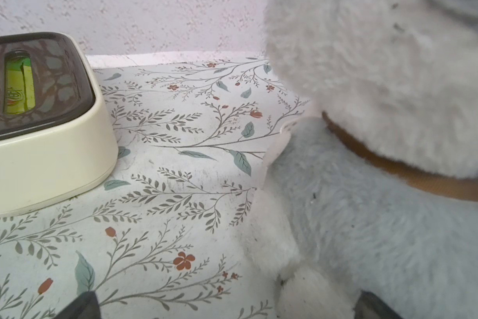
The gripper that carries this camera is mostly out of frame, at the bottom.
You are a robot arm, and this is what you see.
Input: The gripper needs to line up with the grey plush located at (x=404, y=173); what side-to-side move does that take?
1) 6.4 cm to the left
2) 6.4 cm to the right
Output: 2
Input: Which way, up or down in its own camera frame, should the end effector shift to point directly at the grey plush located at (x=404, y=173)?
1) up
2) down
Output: 1
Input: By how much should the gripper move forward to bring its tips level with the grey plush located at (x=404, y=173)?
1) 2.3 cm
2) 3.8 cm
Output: 1
